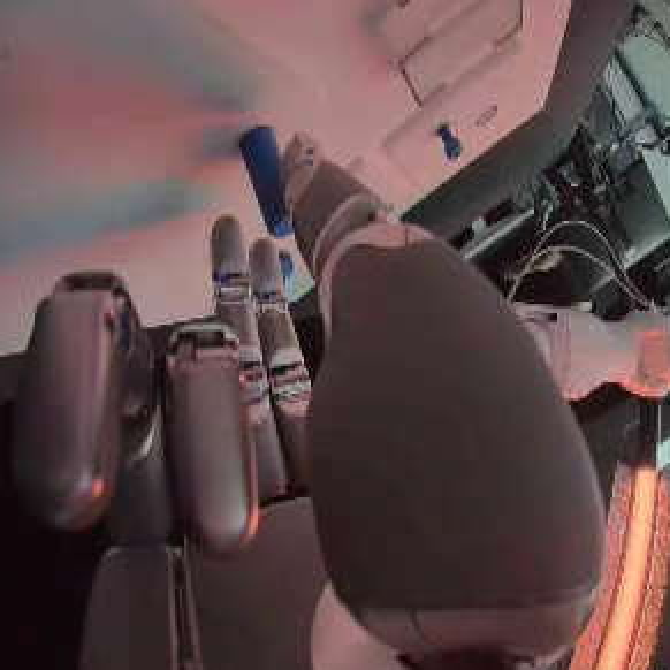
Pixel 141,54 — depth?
It's roughly 7.1 cm from the lens.

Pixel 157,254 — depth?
It's roughly 17.0 cm from the lens.

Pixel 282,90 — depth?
It's roughly 11.8 cm from the lens.

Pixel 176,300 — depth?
It's roughly 23.5 cm from the lens.

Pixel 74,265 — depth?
It's roughly 12.9 cm from the lens.

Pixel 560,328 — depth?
It's roughly 36.7 cm from the lens.

